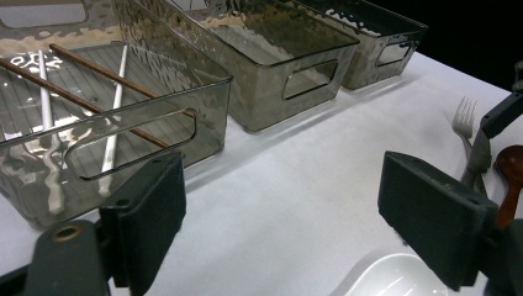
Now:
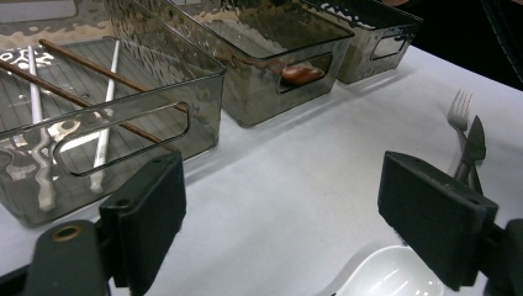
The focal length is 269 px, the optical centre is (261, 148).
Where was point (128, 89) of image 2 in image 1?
[136, 94]
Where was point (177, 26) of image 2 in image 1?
[184, 32]
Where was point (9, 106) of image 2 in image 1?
[19, 109]
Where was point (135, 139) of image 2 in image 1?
[142, 144]
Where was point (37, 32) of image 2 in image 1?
[48, 37]
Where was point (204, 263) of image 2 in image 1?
[209, 268]
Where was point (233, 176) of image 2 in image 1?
[238, 182]
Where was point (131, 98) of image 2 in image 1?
[141, 104]
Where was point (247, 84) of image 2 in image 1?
[253, 90]
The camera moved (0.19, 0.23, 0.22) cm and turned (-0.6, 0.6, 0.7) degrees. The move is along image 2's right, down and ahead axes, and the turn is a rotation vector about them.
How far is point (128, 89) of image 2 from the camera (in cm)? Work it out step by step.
In image 1: (136, 94)
Lens distortion: small
With the camera's turn undone = (136, 94) rotated by (0.6, -0.6, -0.7) degrees = (132, 92)
Parallax in x = 132 − 128 = 4 px, too small to triangulate
Depth by eye ≈ 28.7 cm
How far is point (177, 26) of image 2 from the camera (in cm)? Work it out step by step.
In image 1: (184, 32)
Lens distortion: small
With the camera's turn undone = (184, 32) rotated by (0.6, -0.6, -0.7) degrees = (179, 29)
Parallax in y = 29 − 26 = 3 px, too small to triangulate
Depth by eye ≈ 29.1 cm
